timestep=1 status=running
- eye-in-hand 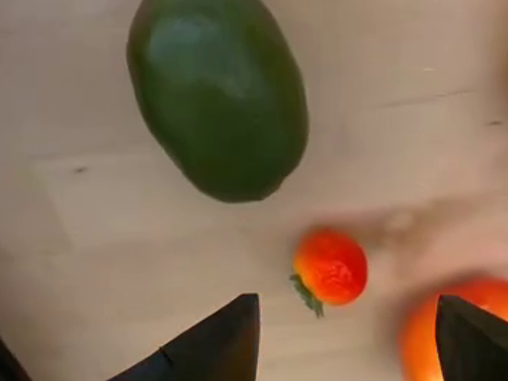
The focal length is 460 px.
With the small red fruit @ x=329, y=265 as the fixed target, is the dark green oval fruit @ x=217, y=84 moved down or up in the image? down
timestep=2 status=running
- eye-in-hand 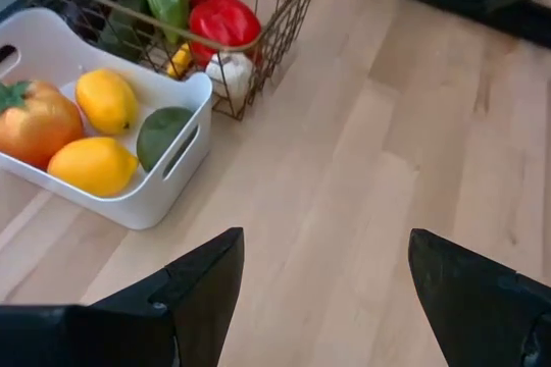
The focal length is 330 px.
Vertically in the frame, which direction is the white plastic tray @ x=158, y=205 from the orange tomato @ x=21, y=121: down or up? down
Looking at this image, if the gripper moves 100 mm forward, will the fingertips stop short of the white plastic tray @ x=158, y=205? yes
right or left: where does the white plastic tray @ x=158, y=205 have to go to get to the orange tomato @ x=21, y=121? left
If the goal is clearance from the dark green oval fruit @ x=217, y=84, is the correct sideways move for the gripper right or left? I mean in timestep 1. right
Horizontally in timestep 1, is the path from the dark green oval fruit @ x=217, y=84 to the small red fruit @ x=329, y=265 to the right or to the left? right
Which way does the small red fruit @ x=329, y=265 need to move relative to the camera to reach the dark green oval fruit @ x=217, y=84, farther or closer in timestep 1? closer
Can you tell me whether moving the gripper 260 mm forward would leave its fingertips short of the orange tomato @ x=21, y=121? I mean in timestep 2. no
